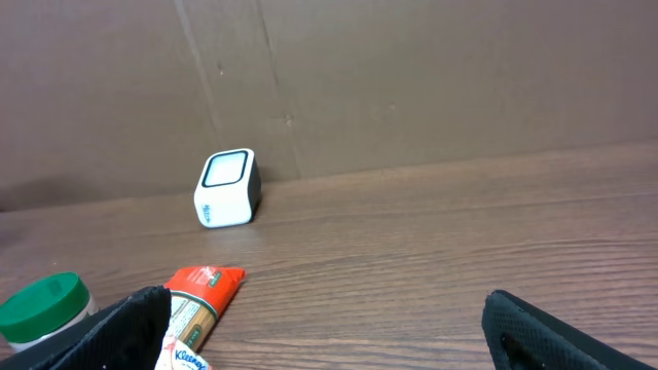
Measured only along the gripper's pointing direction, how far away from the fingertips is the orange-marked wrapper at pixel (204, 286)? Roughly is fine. ~21 cm
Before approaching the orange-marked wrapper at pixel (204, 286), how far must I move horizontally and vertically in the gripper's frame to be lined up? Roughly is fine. 13 cm to the left, 18 cm down
